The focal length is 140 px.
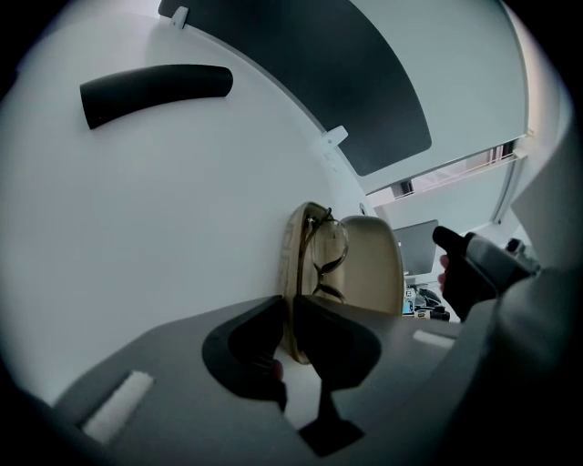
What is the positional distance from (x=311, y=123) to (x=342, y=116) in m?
0.08

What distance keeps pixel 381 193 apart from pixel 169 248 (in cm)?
95.4

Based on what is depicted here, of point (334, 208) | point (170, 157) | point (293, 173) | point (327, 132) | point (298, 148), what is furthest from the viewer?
point (327, 132)

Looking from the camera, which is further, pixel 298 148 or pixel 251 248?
pixel 298 148

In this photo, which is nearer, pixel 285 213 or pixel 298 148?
pixel 285 213

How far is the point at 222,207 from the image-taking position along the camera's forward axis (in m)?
0.11

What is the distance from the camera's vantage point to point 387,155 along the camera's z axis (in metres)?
0.30

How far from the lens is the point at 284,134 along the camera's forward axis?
0.654 ft

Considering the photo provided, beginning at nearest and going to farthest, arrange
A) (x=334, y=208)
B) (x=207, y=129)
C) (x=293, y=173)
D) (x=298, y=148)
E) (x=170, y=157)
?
1. (x=170, y=157)
2. (x=207, y=129)
3. (x=293, y=173)
4. (x=298, y=148)
5. (x=334, y=208)

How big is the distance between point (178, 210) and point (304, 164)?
0.20 m

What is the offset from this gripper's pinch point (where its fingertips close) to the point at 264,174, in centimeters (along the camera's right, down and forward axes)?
(-3.7, -12.0, 3.9)

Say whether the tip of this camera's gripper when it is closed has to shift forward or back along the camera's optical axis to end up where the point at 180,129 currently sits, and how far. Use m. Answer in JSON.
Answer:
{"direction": "back", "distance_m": 0.020}

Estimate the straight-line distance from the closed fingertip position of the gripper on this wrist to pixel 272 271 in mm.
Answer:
33

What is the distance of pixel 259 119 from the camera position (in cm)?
16.6

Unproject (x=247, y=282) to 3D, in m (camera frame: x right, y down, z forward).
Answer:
(-0.035, 0.042, 0.108)

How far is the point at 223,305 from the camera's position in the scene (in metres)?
0.09

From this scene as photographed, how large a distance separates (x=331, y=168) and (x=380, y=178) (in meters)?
0.46

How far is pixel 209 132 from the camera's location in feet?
0.36

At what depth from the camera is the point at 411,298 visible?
92.9 centimetres

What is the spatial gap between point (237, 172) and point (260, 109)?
5.69 inches

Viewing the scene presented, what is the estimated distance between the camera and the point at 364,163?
1.147 feet

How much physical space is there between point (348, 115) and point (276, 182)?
284 mm

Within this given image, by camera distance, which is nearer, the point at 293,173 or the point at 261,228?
the point at 261,228

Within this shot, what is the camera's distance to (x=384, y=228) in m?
0.15

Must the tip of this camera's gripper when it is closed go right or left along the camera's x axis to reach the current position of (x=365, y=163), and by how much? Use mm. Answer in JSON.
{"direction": "right", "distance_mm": 215}

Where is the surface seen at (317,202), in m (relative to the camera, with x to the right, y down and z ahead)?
(0.044, -0.046, 0.211)

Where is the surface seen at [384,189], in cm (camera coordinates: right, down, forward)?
(57.5, -25.6, 71.5)
